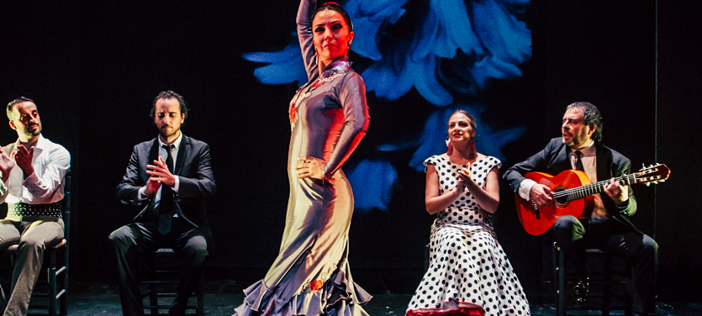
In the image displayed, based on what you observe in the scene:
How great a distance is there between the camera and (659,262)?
4.55m

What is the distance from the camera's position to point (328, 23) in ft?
9.75

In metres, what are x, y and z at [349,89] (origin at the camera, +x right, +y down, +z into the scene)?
(-0.01, -0.37, 2.86)

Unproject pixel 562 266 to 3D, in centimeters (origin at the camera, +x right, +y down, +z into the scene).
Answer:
(145, 75, 369)

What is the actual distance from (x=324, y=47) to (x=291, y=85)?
1978 mm

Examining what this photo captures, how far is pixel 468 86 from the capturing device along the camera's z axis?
4958mm

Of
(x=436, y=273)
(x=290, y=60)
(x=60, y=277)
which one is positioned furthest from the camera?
(x=290, y=60)

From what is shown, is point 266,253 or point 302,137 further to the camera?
point 266,253

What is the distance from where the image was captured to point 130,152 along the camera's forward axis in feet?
16.1

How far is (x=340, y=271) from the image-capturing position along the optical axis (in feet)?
9.59

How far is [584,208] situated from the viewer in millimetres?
3810

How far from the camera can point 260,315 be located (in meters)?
2.92

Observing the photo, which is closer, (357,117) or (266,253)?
(357,117)

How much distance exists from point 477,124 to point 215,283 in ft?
9.14

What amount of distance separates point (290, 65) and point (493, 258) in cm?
253

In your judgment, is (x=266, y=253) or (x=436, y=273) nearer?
(x=436, y=273)

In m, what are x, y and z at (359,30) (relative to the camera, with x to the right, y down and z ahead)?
(0.08, -1.17, 4.89)

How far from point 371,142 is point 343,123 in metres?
2.06

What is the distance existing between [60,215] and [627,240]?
13.1ft

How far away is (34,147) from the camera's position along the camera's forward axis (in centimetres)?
382

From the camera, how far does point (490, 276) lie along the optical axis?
3461 mm

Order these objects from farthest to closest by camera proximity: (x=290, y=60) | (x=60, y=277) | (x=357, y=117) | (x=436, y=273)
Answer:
(x=290, y=60) → (x=60, y=277) → (x=436, y=273) → (x=357, y=117)

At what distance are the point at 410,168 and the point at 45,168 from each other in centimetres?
297
